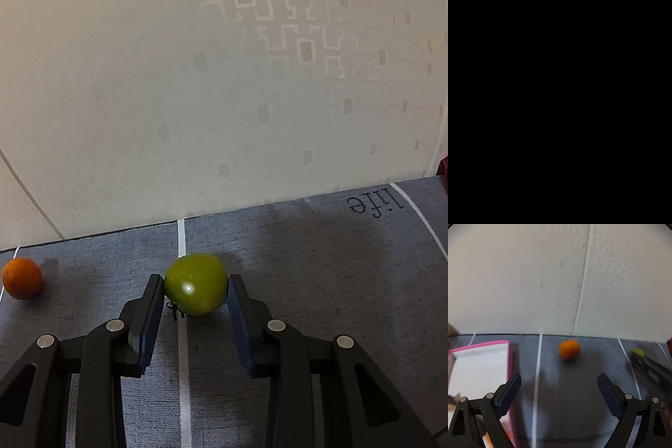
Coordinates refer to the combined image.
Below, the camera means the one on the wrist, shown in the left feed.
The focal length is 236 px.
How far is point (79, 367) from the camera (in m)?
0.061
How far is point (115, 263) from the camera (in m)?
0.207
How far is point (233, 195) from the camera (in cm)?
21.2
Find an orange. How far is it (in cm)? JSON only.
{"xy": [21, 279], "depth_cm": 17.2}
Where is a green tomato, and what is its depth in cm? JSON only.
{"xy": [195, 284], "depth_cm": 10.6}
